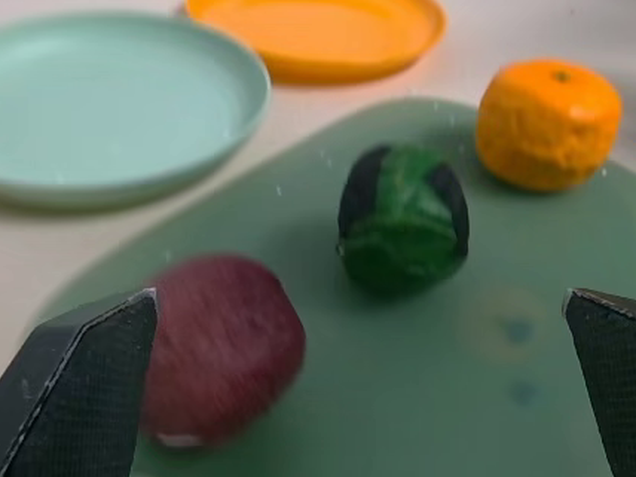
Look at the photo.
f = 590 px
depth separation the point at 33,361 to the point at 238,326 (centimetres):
10.4
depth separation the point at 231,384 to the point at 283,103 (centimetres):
20.2
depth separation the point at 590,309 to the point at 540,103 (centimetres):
18.6
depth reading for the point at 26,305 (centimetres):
22.8
